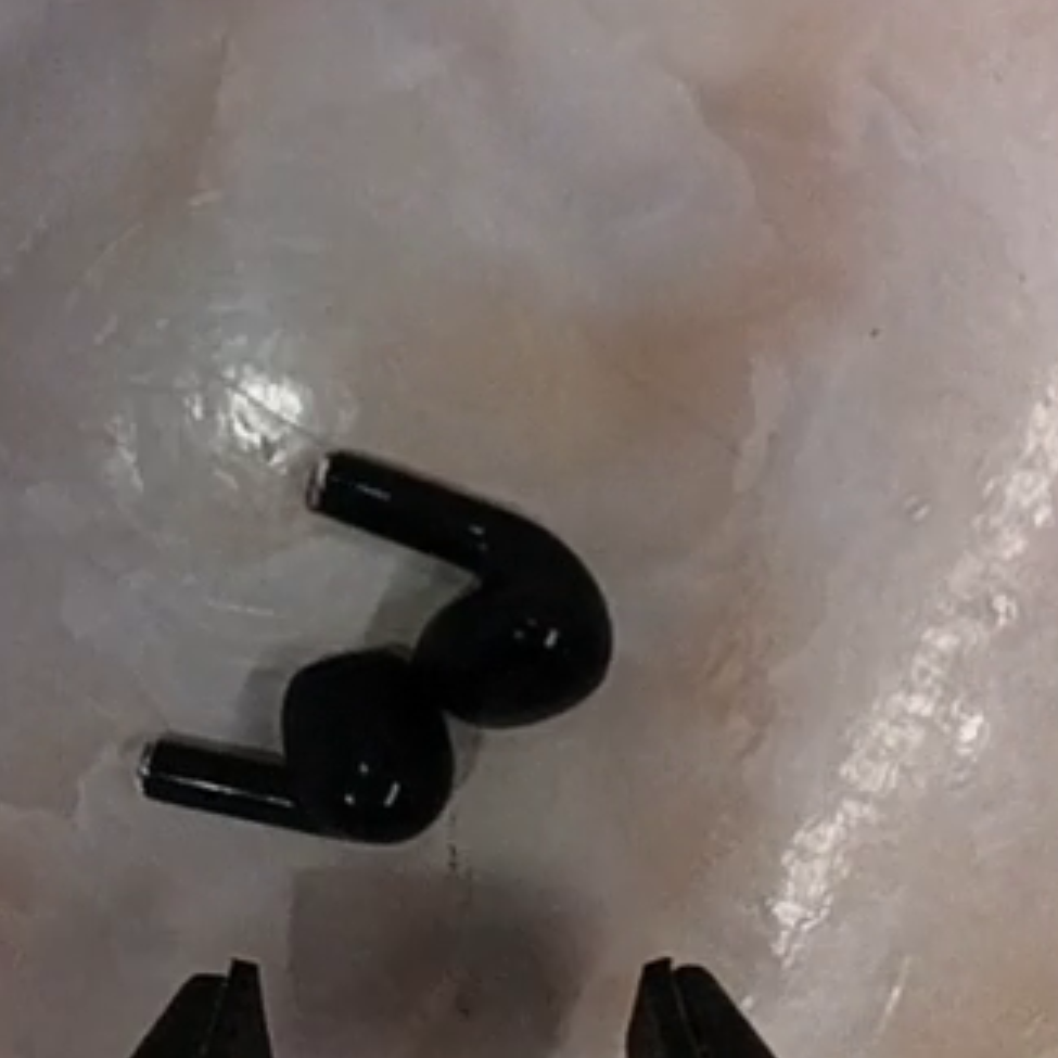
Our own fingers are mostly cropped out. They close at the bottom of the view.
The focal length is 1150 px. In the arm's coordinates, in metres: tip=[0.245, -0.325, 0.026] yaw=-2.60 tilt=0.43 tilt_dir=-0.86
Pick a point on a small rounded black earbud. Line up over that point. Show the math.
Small rounded black earbud: at (369, 773)
Spot straight below the gripper: (458, 939)
Gap right in the picture ≈ -0.007 m
Gap up in the picture ≈ 0.022 m
Picture right, in the arm's axes = (cos(yaw), sin(yaw)) = (cos(-2.60), sin(-2.60)) = (-0.857, -0.516)
Picture up, in the arm's axes = (-sin(yaw), cos(yaw)) = (0.516, -0.857)
Move = gap right × picture right + gap up × picture up = -0.007 × (-0.857, -0.516) + 0.022 × (0.516, -0.857) = (0.017, -0.015) m
Target = tip + move = (0.245, -0.325) + (0.017, -0.015) = (0.262, -0.340) m
Distance to move = √(0.017² + (-0.015)²) = 0.023 m
Lined up before moving (within 0.02 m)? 0.023 ≥ 0.02, so no
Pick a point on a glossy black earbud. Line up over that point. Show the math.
Glossy black earbud: at (519, 646)
Spot straight below the gripper: (458, 939)
Gap right in the picture ≈ 0.007 m
Gap up in the picture ≈ 0.033 m
Picture right, in the arm's axes = (cos(yaw), sin(yaw)) = (cos(-2.60), sin(-2.60)) = (-0.857, -0.516)
Picture up, in the arm's axes = (-sin(yaw), cos(yaw)) = (0.516, -0.857)
Move = gap right × picture right + gap up × picture up = 0.007 × (-0.857, -0.516) + 0.033 × (0.516, -0.857) = (0.011, -0.032) m
Target = tip + move = (0.245, -0.325) + (0.011, -0.032) = (0.256, -0.357) m
Distance to move = √(0.011² + (-0.032)²) = 0.034 m
Lined up before moving (within 0.02 m)? 0.034 ≥ 0.02, so no
